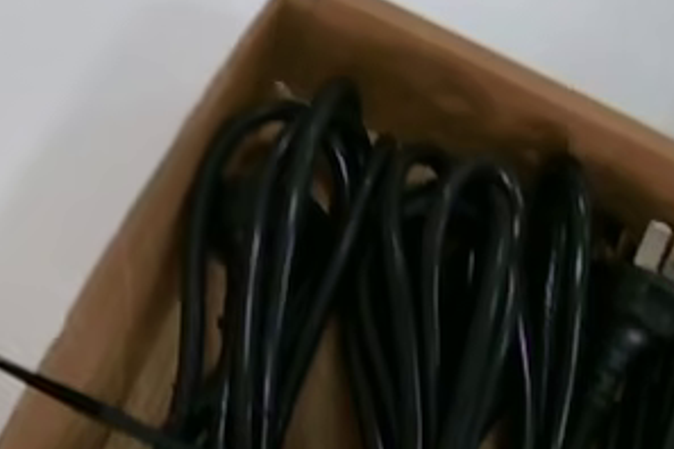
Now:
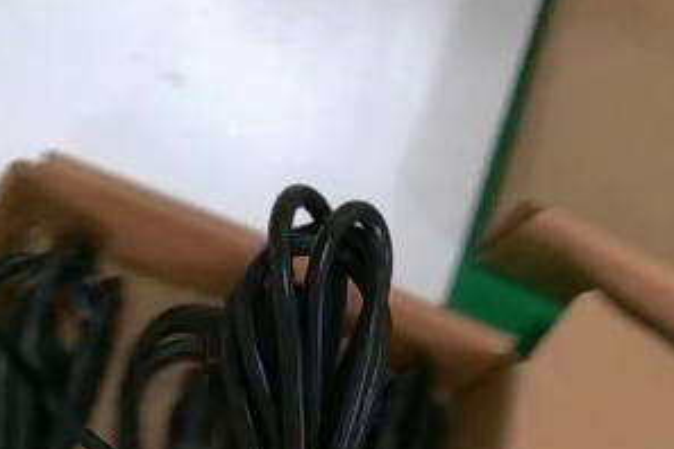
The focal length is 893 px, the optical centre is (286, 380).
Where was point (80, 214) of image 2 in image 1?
[354, 53]
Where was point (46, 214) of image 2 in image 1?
[312, 54]
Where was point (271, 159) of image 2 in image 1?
[547, 25]
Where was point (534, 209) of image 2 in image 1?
out of view
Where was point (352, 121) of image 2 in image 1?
out of view
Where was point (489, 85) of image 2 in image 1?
out of view
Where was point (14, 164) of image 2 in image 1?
out of view
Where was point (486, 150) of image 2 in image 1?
out of view
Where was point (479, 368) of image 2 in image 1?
out of view
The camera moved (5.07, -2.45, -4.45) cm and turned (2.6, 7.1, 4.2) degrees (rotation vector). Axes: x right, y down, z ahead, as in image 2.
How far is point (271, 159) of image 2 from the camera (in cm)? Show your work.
In image 1: (547, 25)
Lens distortion: small
Corrected for the turn = (547, 25) rotated by (-2.6, -7.1, -4.2) degrees = (403, 66)
Disparity in x = 403 - 271 = 132 px
Pixels from centre = 403 - 286 = 117 px
Depth = (focal length * move right - pixels from centre * move ahead) / disparity = (893 * 5.07 - 117 * (-4.45)) / 132 = (4527.51 - (-520.65)) / 132 = 5048.16 / 132 = 38.2 cm
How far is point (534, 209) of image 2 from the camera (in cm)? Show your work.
In image 1: out of view, so can't triangulate
Estimated depth: about 34.4 cm
